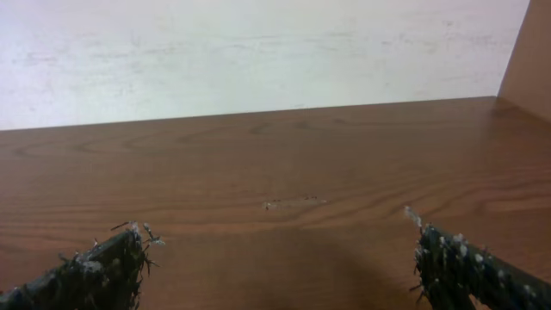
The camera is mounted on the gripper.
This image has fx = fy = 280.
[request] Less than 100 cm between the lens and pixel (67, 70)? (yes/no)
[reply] Yes
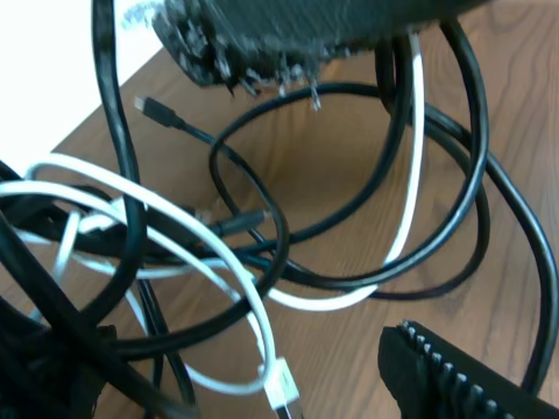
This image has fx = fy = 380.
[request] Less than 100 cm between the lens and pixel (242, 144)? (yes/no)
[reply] Yes
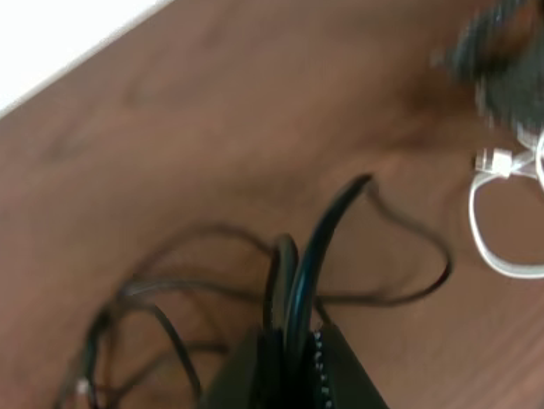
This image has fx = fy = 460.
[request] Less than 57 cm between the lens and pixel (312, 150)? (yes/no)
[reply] Yes
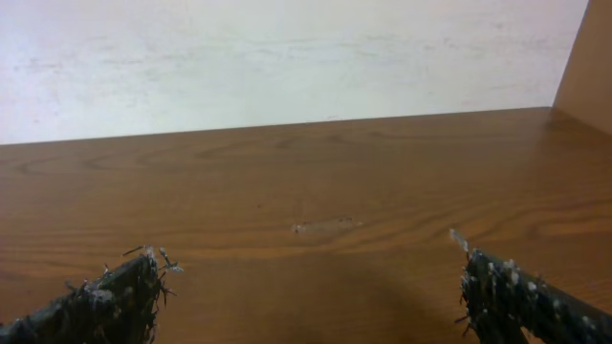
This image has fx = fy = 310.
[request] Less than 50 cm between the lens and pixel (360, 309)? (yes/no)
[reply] Yes
